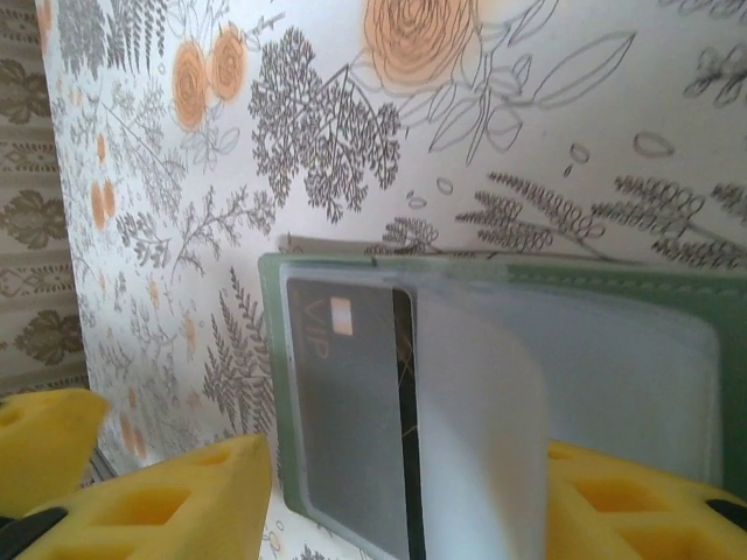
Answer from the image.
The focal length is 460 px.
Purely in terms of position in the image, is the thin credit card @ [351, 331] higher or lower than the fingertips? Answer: higher
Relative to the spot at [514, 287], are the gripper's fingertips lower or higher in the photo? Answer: lower
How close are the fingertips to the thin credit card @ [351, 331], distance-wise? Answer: 1.9 inches
